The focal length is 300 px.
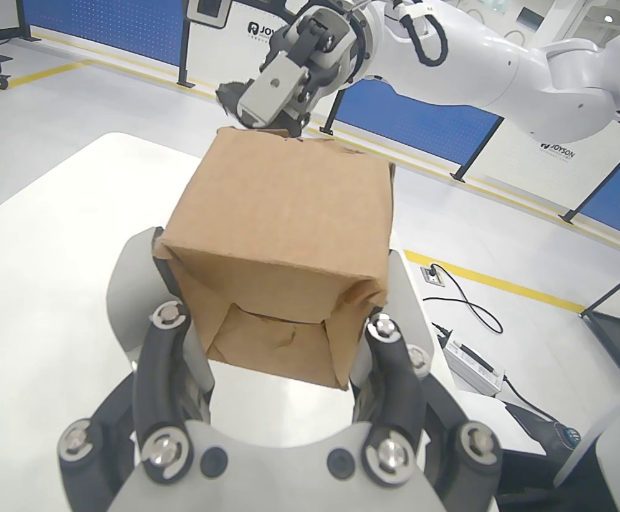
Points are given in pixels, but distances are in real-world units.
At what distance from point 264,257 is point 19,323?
0.29m

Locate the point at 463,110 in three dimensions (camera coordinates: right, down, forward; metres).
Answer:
(1.460, -1.382, 2.905)

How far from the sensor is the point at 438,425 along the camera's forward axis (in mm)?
82

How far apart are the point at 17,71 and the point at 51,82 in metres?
0.28

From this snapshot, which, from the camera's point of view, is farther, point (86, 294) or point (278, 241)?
point (86, 294)

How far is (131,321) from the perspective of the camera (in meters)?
0.09

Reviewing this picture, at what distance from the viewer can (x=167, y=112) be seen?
6.963ft

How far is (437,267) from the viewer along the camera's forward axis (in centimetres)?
183.6

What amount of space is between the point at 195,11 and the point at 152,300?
0.24 metres

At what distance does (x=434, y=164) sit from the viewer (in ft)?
10.81

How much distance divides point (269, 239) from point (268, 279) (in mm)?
13

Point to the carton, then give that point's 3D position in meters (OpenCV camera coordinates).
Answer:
[285, 218], at (-0.008, -0.012, 0.097)

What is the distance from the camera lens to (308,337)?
0.406 ft

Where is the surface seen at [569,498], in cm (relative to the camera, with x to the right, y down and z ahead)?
(48.4, 44.8, 53.9)

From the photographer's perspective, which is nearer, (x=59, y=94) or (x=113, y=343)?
(x=113, y=343)

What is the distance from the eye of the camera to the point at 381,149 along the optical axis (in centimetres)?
312.2

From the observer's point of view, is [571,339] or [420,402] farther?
[571,339]

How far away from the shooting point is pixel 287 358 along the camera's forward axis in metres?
0.12
